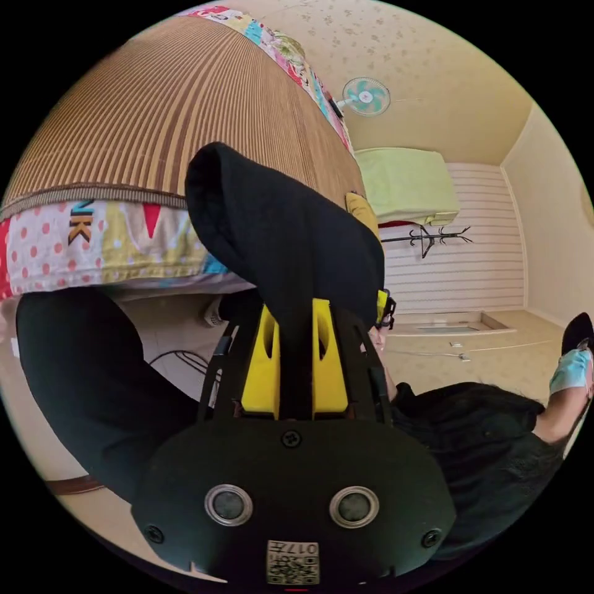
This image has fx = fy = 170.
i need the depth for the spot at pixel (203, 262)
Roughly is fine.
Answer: Approx. 19cm.
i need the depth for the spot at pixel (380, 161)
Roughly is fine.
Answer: Approx. 166cm.
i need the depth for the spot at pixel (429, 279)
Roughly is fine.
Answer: Approx. 216cm.
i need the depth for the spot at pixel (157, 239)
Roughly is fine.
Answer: Approx. 13cm.
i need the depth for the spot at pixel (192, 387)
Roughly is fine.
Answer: Approx. 71cm.
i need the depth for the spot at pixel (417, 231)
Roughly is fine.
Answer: Approx. 198cm.
